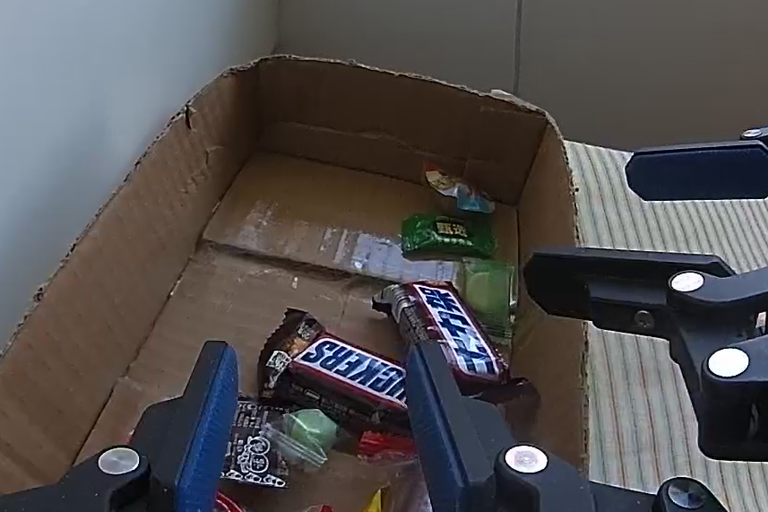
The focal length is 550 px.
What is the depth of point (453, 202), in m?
0.28
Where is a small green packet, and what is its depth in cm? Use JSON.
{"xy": [434, 236], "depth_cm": 26.0}
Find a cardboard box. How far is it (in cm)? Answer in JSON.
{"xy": [275, 195], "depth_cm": 28.7}
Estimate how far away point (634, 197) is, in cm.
30.6
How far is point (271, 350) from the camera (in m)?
0.21
